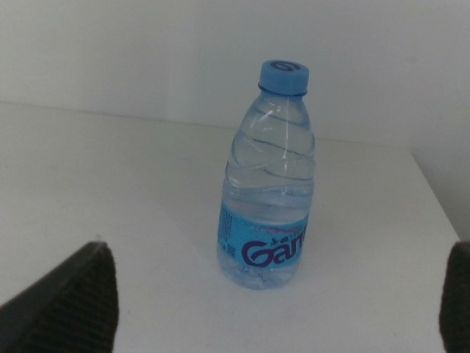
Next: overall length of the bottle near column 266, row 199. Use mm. around 164 mm
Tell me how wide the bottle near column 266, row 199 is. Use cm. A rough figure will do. Around 6 cm, I'd say.
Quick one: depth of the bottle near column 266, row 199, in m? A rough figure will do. Roughly 0.36 m.
